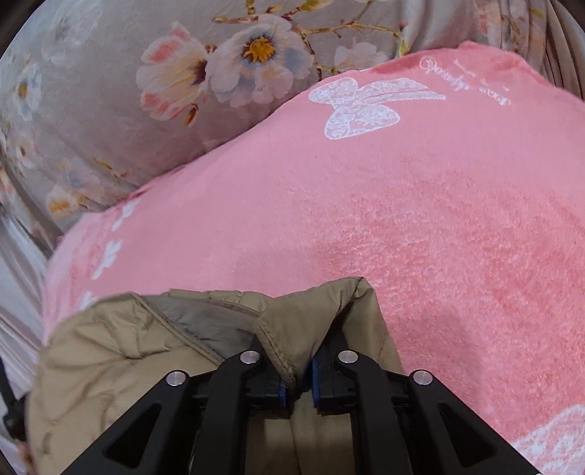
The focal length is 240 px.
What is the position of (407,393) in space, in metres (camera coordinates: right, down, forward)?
(0.038, 0.052, 0.061)

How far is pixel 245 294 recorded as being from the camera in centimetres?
16.0

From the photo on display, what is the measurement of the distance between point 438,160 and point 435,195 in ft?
0.17

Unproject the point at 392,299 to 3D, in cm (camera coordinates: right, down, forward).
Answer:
(5.7, 3.5, 12.6)

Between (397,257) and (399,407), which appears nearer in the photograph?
(399,407)

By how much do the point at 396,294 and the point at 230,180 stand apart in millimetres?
280

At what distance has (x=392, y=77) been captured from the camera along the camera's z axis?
39.4 cm

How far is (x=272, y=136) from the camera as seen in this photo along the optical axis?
1.213 feet

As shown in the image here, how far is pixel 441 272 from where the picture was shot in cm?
12.2

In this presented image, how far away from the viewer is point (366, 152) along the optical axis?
0.24 m

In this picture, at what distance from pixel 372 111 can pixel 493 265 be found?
0.929 feet

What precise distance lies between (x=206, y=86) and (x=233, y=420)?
0.53m

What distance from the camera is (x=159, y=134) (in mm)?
455

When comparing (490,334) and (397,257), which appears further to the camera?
(397,257)

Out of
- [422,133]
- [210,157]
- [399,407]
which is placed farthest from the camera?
[210,157]

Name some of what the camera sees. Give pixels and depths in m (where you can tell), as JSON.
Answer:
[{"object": "jacket", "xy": [125, 359]}, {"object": "pink blanket", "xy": [416, 224], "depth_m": 0.152}, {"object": "grey floral quilt", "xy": [144, 88], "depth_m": 0.352}]

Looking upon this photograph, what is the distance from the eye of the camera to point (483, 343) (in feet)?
0.28

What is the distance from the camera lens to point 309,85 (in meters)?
0.48
